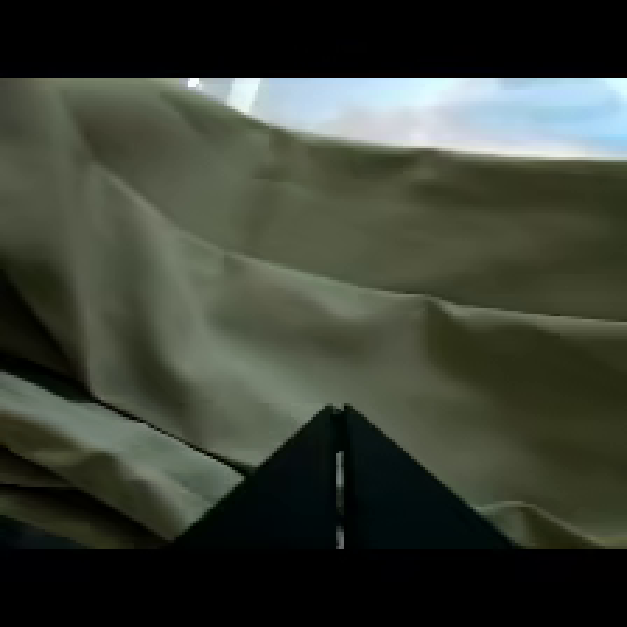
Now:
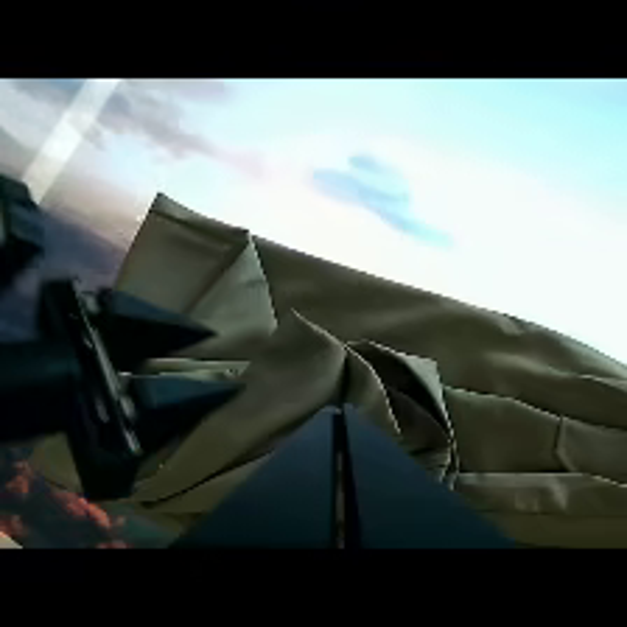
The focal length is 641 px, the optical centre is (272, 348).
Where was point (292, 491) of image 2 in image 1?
on the gripper
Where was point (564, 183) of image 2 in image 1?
out of view
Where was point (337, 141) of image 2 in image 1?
out of view
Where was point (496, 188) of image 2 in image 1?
out of view
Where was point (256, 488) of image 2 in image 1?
on the gripper
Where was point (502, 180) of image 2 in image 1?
out of view
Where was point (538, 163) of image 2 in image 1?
out of view
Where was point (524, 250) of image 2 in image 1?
out of view
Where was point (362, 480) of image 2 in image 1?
on the gripper
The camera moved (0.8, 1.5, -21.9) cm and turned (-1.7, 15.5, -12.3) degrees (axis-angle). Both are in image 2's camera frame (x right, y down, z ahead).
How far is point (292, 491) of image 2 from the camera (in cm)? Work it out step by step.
Same point in image 1: it moves with the camera, so can't triangulate
Depth ≈ 11.5 cm
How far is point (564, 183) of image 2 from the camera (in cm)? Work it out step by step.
Same point in image 1: out of view, so can't triangulate
Depth ≈ 51.1 cm
